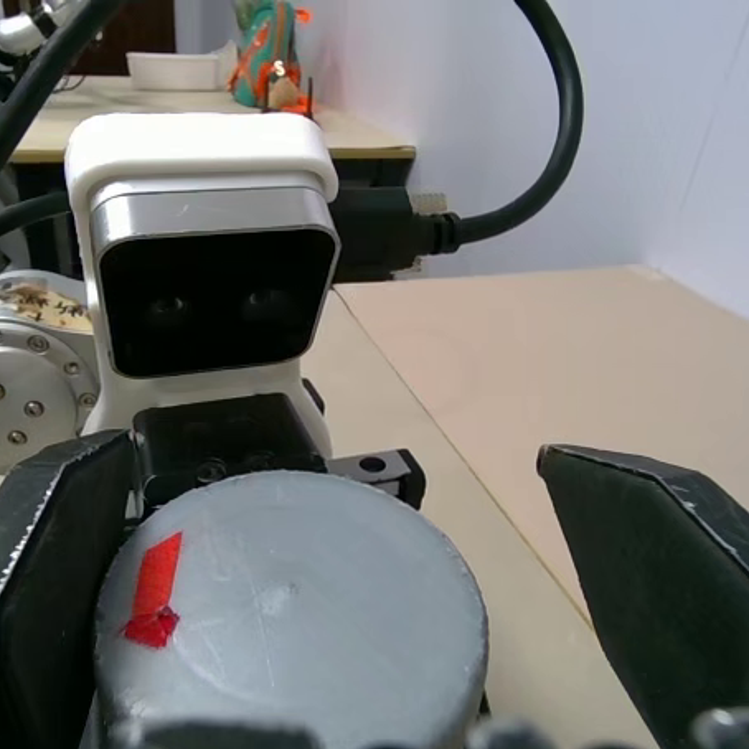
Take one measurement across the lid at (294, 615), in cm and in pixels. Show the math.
Real size ≈ 4.6 cm
Edges: (109, 572), (485, 661)
Apparent size = √((485 - 109)² + (661 - 572)²) = 386 px
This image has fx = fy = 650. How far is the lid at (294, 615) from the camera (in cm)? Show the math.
Depth = focal length × real size / apparent size = 650 × 4.6 / 386 = 7.7 cm
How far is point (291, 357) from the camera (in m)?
0.14
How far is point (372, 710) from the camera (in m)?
0.07
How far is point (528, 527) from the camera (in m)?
0.37
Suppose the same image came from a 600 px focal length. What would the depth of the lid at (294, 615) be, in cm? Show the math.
Depth = focal length × real size / apparent size = 600 × 4.6 / 386 = 7.2 cm
